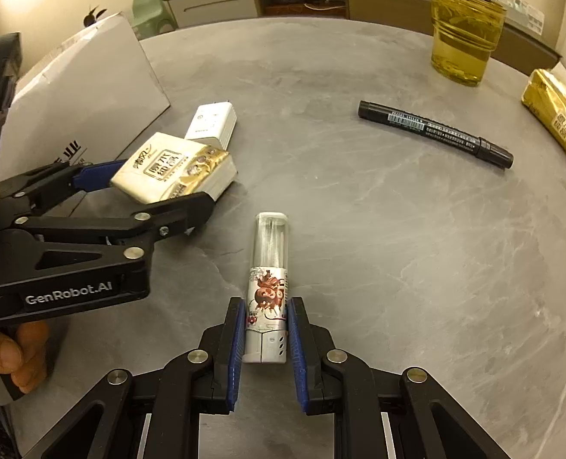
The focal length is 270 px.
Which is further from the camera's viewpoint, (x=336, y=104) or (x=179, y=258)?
(x=336, y=104)

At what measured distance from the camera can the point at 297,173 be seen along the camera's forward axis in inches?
6.85

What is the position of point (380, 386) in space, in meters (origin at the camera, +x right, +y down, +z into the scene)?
(0.032, 0.049, 0.068)

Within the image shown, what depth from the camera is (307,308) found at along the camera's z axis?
13.1 centimetres

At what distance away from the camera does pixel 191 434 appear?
4.8 centimetres

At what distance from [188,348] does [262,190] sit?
10.7cm

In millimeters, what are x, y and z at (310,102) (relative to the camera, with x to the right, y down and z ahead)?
(25, -110, 211)

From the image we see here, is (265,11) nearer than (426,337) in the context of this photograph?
No

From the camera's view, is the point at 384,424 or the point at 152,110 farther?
the point at 152,110

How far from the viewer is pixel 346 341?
0.121m

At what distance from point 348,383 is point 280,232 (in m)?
0.091

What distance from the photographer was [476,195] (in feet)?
0.489

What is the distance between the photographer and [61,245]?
0.073 m

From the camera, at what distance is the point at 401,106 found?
0.199 metres

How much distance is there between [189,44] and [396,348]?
1.587ft

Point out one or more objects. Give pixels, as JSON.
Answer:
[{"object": "small clear-capped tube", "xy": [269, 283]}]

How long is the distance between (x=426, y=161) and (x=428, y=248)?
6.9 centimetres

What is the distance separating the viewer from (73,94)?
14.3cm
